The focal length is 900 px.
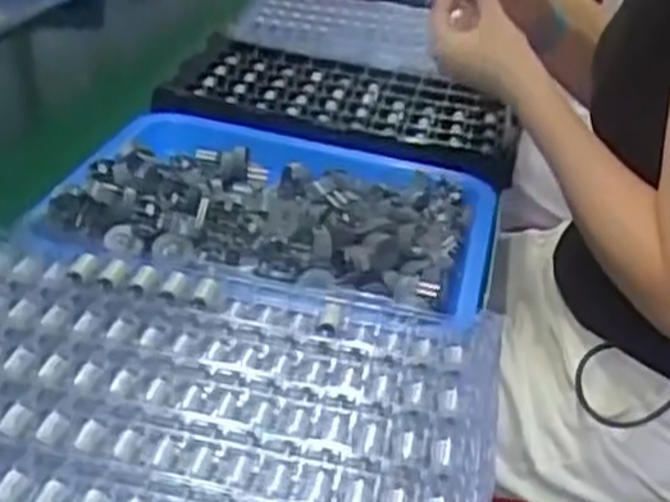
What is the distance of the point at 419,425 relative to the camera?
1.603 ft

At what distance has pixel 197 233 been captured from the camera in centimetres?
63.4

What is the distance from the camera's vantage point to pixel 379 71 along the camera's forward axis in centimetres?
105.2

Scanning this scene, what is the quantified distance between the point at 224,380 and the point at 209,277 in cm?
9.6

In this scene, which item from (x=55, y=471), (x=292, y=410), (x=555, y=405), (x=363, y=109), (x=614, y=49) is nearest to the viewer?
(x=55, y=471)

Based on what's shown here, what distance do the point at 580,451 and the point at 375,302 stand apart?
33.4 centimetres

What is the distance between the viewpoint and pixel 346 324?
55.7 centimetres

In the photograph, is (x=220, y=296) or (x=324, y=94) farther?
(x=324, y=94)

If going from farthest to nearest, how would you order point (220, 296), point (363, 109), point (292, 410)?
point (363, 109) > point (220, 296) > point (292, 410)

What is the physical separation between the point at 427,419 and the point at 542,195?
0.826 m

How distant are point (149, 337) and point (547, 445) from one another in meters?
0.439

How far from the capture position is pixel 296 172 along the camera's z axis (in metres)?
0.709

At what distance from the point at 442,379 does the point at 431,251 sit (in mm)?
169

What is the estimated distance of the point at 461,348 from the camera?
0.545m

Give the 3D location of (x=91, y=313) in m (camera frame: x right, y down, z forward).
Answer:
(-0.145, 0.037, 0.537)

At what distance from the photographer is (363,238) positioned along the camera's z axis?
65.4cm

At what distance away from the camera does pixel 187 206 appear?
0.649 m

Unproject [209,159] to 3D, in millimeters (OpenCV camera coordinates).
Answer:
(-99, -72, 710)

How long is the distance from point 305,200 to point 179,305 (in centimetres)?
18.5

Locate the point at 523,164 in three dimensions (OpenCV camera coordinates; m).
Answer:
(0.244, -0.112, 1.168)

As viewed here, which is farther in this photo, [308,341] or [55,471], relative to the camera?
[308,341]

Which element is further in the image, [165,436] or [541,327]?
[541,327]

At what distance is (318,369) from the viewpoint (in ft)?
1.728
